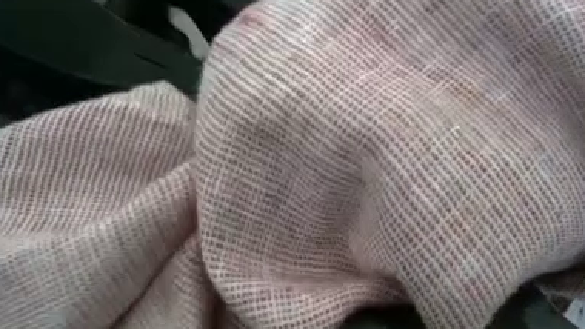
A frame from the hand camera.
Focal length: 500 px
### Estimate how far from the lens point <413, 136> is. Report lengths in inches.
2.8 inches

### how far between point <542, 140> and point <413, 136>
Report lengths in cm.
2.0 centimeters

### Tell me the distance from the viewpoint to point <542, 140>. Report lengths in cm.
7.1 centimeters

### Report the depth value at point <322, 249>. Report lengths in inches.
3.2 inches

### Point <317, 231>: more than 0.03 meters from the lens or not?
yes

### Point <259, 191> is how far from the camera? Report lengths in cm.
8.0 centimeters

